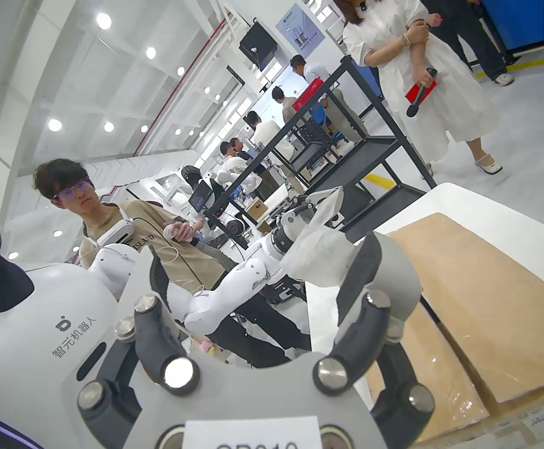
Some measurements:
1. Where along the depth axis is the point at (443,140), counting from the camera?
In this image, the depth of the point at (443,140) is roughly 112.5 centimeters.
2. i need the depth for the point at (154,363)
In camera coordinates, the point at (154,363) has a depth of 6.0 centimeters.
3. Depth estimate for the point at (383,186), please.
The camera sees the point at (383,186) at a depth of 195.4 centimeters.
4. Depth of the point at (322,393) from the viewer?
From where the picture was taken, the point at (322,393) is about 5.2 centimeters away.
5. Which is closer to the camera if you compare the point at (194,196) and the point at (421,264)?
Between the point at (194,196) and the point at (421,264), the one more in the foreground is the point at (421,264).
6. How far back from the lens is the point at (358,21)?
The camera sees the point at (358,21) at a depth of 100.6 centimeters.
